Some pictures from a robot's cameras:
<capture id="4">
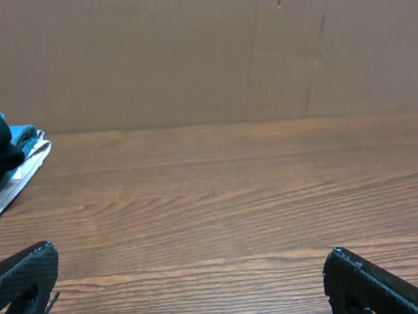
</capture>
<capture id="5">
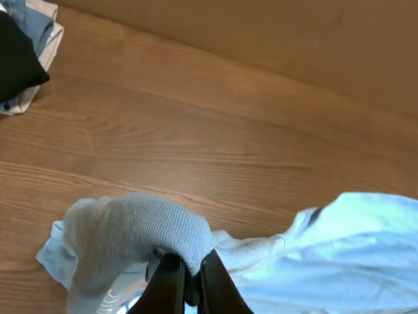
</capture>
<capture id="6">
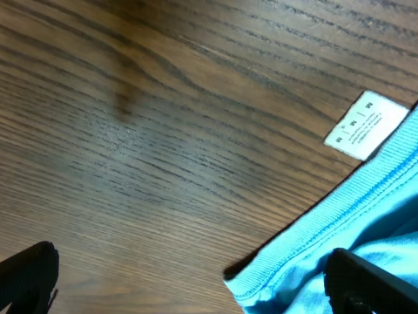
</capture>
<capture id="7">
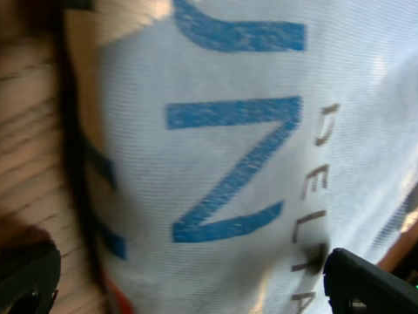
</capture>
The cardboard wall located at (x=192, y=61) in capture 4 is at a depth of 559 mm.
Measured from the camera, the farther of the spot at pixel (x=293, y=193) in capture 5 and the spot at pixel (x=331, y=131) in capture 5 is the spot at pixel (x=331, y=131) in capture 5.
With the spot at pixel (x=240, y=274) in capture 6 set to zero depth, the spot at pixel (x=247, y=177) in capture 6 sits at -33 mm.
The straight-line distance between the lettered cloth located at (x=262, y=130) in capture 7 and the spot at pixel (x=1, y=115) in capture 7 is 67 mm.
